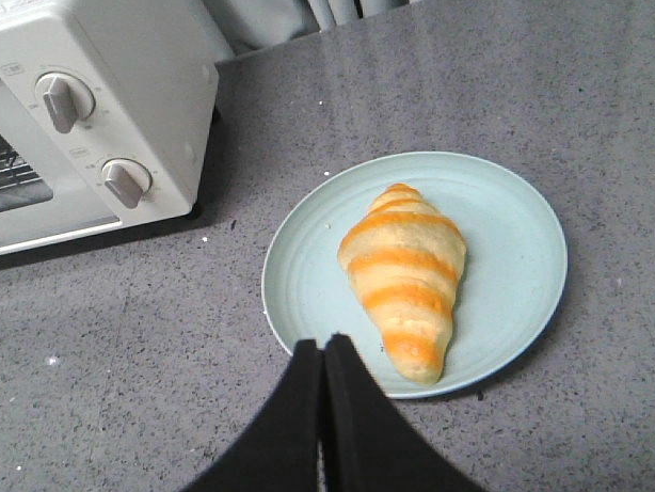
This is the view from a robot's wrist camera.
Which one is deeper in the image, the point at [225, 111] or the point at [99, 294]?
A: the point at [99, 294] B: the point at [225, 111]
B
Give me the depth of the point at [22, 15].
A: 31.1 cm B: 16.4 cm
A
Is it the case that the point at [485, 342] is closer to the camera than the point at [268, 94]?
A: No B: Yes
B
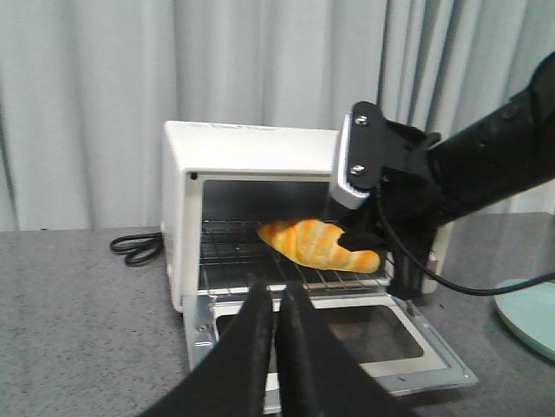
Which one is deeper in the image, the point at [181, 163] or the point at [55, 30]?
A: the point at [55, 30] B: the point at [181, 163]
A
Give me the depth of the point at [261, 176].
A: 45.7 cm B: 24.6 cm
A
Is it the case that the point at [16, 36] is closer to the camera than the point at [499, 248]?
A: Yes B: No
A
